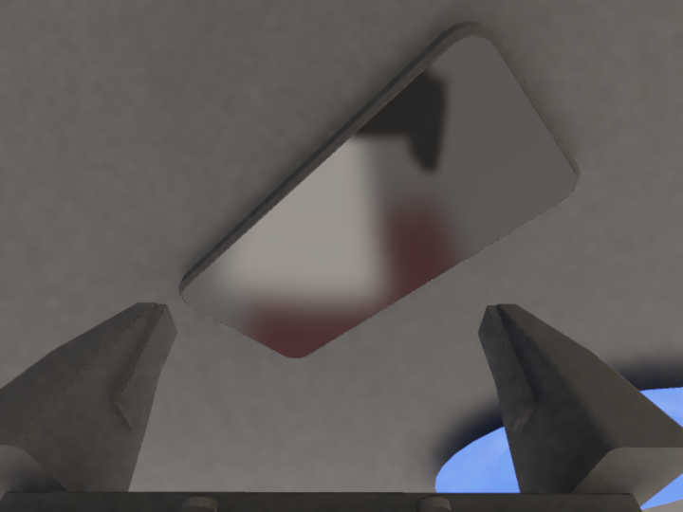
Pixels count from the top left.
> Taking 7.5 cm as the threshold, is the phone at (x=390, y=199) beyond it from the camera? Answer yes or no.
Yes
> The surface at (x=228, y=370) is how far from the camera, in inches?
It's about 8.2 in away.
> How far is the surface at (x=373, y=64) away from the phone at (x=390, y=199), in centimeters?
4.1 cm or so.
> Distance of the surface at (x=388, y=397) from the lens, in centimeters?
It's about 23.1 cm away.
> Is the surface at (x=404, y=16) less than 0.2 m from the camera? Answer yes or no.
Yes
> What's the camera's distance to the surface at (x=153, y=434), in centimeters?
It's roughly 25.7 cm from the lens.
